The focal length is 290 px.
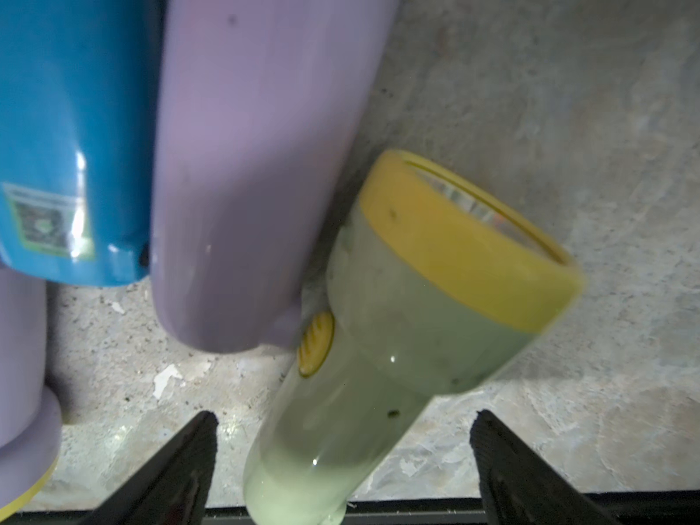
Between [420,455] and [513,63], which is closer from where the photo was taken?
[513,63]

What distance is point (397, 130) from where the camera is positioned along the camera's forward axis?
3.13 inches

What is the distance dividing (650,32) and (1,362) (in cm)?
19.3

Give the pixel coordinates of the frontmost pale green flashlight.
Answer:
(389, 363)

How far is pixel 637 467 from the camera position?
0.128 m

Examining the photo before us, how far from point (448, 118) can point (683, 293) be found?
3.56 inches

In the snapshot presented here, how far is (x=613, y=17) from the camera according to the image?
6.9 centimetres

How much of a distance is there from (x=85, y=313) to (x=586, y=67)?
0.565ft

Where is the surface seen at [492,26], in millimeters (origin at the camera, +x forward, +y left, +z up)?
(70, -33, 51)

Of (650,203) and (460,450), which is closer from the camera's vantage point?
(650,203)

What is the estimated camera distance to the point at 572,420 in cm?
11.9

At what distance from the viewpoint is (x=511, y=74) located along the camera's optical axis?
7.4 centimetres

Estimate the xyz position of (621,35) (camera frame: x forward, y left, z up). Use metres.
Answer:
(0.070, -0.062, 0.049)

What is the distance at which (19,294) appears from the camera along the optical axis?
0.082 meters

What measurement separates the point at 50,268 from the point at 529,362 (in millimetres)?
147

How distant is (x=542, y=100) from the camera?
7.6 centimetres

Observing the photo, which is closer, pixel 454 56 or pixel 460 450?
pixel 454 56

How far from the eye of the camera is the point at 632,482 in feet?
0.432

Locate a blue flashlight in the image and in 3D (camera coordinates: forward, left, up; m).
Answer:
[43, 149], at (0.057, 0.063, 0.022)
